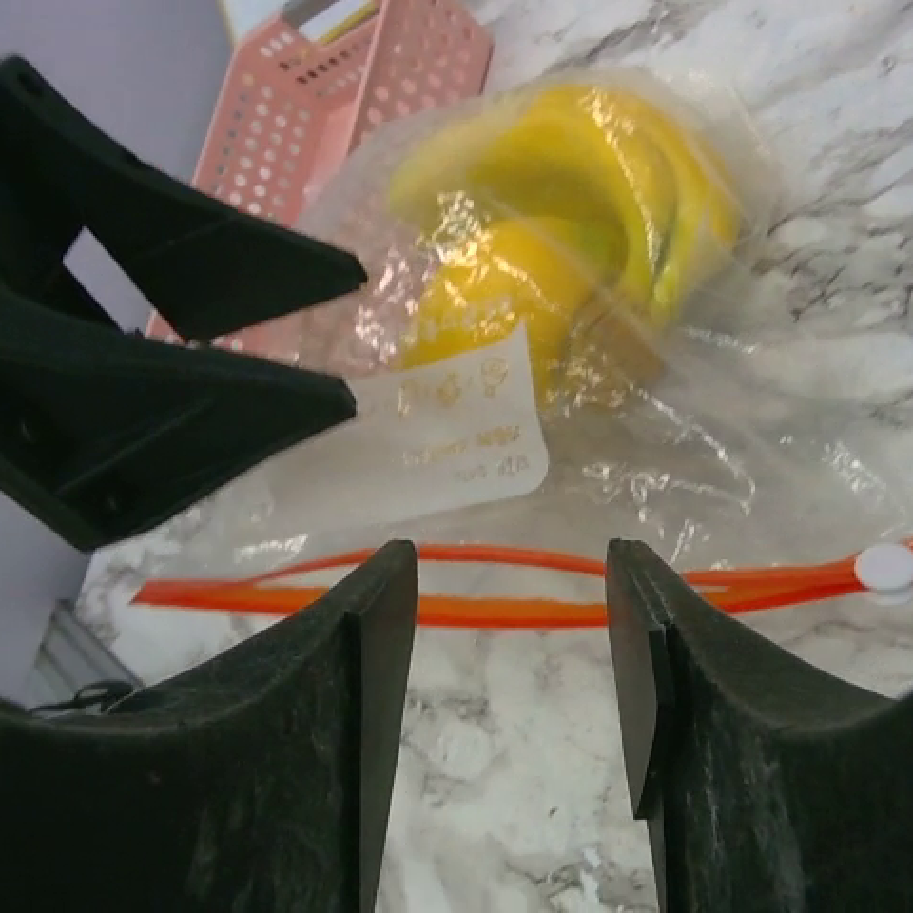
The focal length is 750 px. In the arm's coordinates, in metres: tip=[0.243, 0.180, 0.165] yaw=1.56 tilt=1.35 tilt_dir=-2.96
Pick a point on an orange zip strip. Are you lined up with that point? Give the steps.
Orange zip strip: at (742, 590)
Spot straight below the gripper: (814, 639)
Offset right in the picture ≈ 0.003 m
Offset up in the picture ≈ 0.008 m
Picture right, in the arm's axes = (cos(yaw), sin(yaw)) = (cos(1.56), sin(1.56)) = (0.011, 1.000)
Picture up, in the arm's axes = (-sin(yaw), cos(yaw)) = (-1.000, 0.011)
Move = offset right · picture right + offset up · picture up = 0.003 · (0.011, 1.000) + 0.008 · (-1.000, 0.011) = (-0.008, 0.003) m
New position = tip + move = (0.243, 0.180) + (-0.008, 0.003) = (0.235, 0.183) m
Distance to move = √((-0.008)² + 0.003²) = 0.009 m
Lined up (within 0.02 m)? 0.009 < 0.02, so yes
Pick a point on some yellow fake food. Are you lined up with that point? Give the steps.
Yellow fake food: at (569, 204)
Spot straight below the gripper: (814, 639)
Offset right in the picture ≈ -0.048 m
Offset up in the picture ≈ 0.172 m
Picture right, in the arm's axes = (cos(yaw), sin(yaw)) = (cos(1.56), sin(1.56)) = (0.011, 1.000)
Picture up, in the arm's axes = (-sin(yaw), cos(yaw)) = (-1.000, 0.011)
Move = offset right · picture right + offset up · picture up = -0.048 · (0.011, 1.000) + 0.172 · (-1.000, 0.011) = (-0.173, -0.046) m
New position = tip + move = (0.243, 0.180) + (-0.173, -0.046) = (0.070, 0.134) m
Distance to move = √((-0.173)² + (-0.046)²) = 0.179 m
Lined up (within 0.02 m)? 0.179 ≥ 0.02, so no
